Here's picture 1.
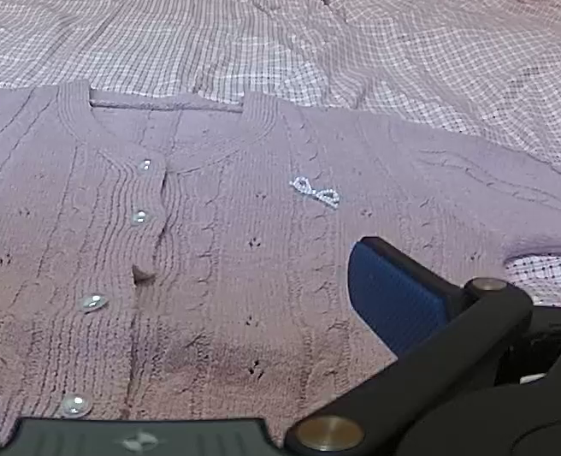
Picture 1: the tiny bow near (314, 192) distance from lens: 46.8 centimeters
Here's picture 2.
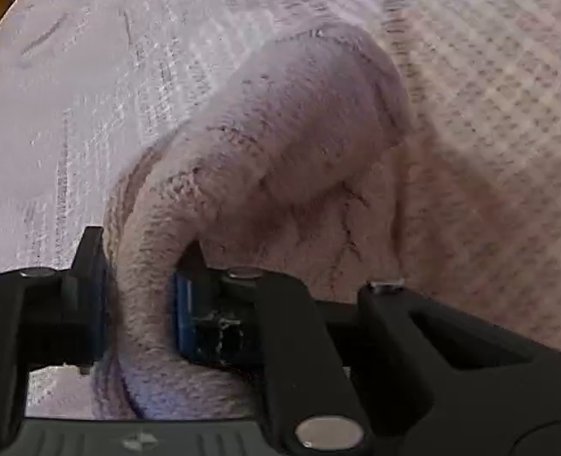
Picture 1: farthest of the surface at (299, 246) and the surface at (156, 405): the surface at (299, 246)
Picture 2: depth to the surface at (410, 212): 25.9 centimeters
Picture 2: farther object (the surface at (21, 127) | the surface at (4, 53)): the surface at (4, 53)
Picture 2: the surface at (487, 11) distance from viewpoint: 27.0 centimeters
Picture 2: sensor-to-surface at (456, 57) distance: 27.4 centimeters
